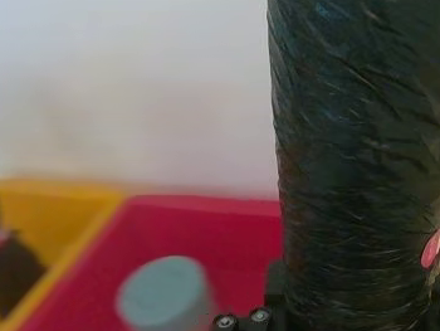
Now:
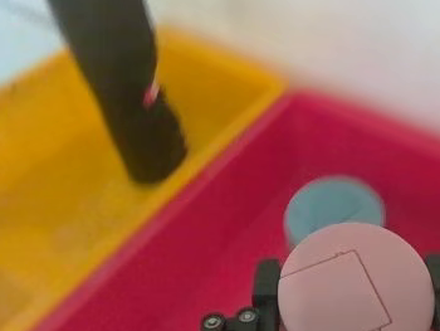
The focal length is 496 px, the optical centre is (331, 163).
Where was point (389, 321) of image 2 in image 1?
out of view
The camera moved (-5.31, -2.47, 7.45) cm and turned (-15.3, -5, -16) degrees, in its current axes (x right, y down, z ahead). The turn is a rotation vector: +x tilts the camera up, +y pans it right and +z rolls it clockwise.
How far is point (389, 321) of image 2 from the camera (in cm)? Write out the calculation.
Same point in image 1: out of view, so can't triangulate
Depth by eye ≈ 14.6 cm
